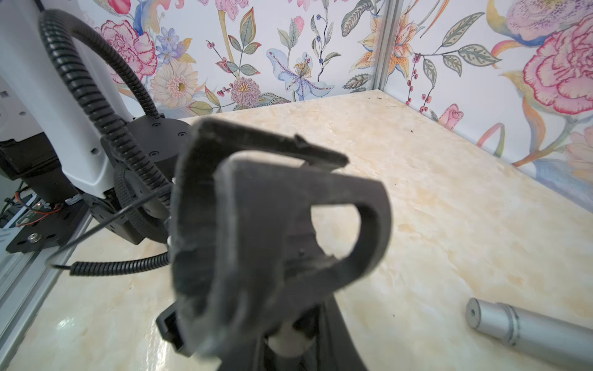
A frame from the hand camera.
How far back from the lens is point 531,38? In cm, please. 34.4 cm.
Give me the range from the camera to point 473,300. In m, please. 0.198 m.
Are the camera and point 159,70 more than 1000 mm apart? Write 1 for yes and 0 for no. 0
